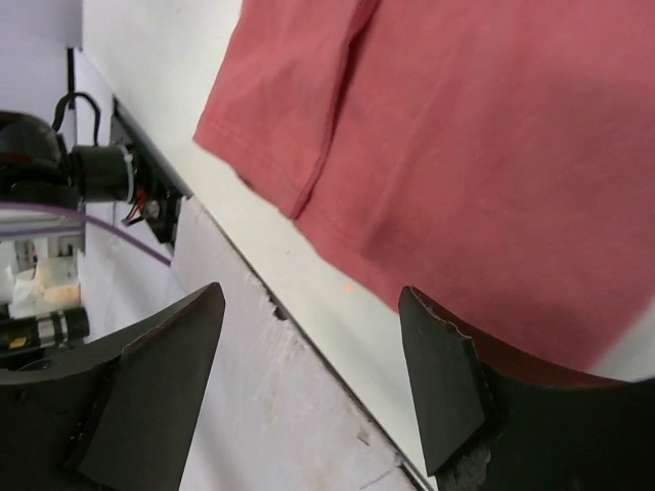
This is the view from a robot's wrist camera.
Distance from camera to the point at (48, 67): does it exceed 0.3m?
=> Yes.
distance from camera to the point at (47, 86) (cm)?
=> 61.9cm.
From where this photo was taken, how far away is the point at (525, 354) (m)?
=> 0.088m.
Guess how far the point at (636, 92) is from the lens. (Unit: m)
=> 0.119m.
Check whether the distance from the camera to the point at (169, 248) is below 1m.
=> Yes.
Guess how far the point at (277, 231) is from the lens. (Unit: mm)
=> 270mm.
